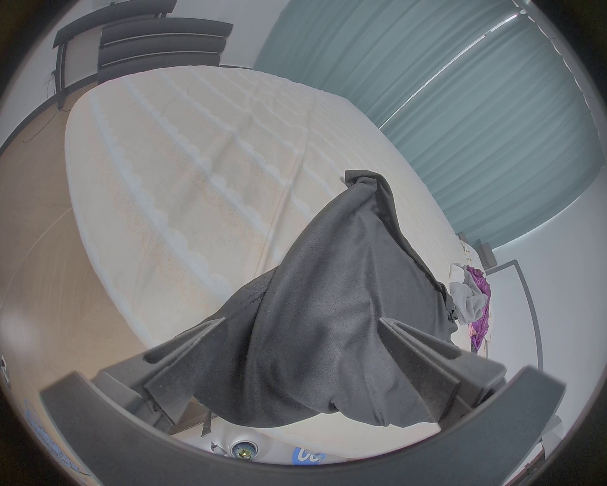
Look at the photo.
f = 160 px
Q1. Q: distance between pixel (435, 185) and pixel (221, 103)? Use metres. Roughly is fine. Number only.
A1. 1.70

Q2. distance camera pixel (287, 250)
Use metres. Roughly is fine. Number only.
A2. 0.18

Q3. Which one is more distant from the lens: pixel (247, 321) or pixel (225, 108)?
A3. pixel (225, 108)

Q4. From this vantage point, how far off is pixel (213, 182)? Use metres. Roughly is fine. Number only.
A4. 0.16

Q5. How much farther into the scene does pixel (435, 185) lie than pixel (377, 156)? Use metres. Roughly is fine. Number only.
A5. 0.66

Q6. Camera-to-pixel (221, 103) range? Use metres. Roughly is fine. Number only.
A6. 0.22

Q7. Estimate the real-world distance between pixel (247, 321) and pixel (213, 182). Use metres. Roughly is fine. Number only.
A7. 0.15

